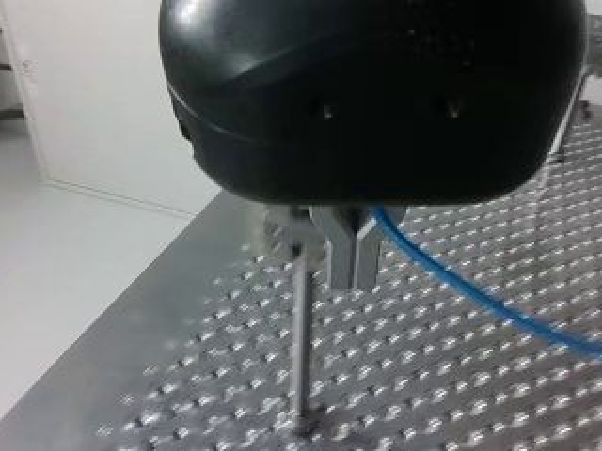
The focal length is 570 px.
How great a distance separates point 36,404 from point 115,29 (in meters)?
1.256

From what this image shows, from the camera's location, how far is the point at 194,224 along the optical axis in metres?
0.417

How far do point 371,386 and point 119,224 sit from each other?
1413 mm

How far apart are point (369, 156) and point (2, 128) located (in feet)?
7.313

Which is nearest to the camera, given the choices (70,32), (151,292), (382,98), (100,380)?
(382,98)

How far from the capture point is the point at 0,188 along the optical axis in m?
1.723

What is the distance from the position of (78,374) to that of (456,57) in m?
0.274

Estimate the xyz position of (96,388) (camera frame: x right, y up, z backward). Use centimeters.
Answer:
(-10.4, -8.3, -29.0)

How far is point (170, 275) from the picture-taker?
368 millimetres

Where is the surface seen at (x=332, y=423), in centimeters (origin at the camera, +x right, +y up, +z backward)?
(1.5, -9.7, -27.8)

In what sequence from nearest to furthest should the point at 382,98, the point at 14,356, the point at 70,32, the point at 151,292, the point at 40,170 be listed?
the point at 382,98 < the point at 151,292 < the point at 14,356 < the point at 70,32 < the point at 40,170

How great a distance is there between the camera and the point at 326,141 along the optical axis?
0.092 metres

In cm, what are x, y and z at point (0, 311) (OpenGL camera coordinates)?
(-68.0, -19.5, -130.5)

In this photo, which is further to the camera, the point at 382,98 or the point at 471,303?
the point at 471,303

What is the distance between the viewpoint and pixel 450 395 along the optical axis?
29.5cm

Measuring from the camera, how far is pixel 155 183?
5.235ft

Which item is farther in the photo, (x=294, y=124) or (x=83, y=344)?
(x=83, y=344)

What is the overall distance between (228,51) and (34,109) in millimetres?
1705

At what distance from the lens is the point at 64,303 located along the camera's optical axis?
1.335 metres

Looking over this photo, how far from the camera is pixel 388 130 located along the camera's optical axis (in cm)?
9.0

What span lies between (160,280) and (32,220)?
1.398 metres

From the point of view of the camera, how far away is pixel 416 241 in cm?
41.1

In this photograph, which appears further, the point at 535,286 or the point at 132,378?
the point at 535,286
